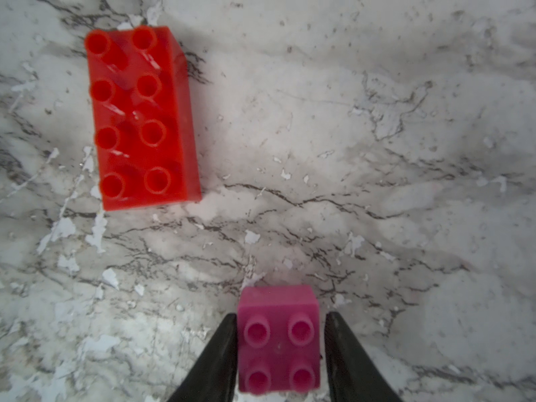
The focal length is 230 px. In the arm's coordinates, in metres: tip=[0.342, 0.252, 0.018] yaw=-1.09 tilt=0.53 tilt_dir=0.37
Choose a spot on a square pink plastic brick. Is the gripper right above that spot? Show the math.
Square pink plastic brick: pixel (278, 312)
Spot straight below the gripper: (277, 328)
Error right in the image ≈ -0.001 m
Error up in the image ≈ 0.012 m
Image right, in the arm's axes = (cos(yaw), sin(yaw)) = (cos(-1.09), sin(-1.09)) = (0.462, -0.887)
Image up, in the arm's axes = (-sin(yaw), cos(yaw)) = (0.887, 0.462)
Move = error right × image right + error up × image up = -0.001 × (0.462, -0.887) + 0.012 × (0.887, 0.462) = (0.010, 0.006) m
New position = tip + move = (0.342, 0.252) + (0.010, 0.006) = (0.352, 0.258) m
Distance to move = √(0.010² + 0.006²) = 0.012 m
Lined up (within 0.02 m)? 0.012 < 0.02, so yes
